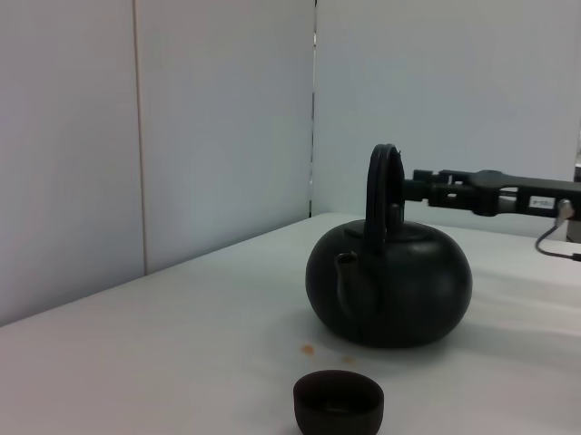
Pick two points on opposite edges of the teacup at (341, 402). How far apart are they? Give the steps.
True size ≈ 4.9 cm
Endpoints: (293, 402), (383, 402)
Apparent size = 383 − 293 = 90 px
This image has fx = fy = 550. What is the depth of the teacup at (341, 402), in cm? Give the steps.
Depth = focal length × true size / apparent size = 550 × 4.9 / 90 = 29.9 cm
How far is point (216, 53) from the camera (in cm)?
67.6
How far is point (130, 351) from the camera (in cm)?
43.2
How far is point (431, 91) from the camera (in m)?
0.820
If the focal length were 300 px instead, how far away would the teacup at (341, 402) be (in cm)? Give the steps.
Depth = focal length × true size / apparent size = 300 × 4.9 / 90 = 16.3 cm
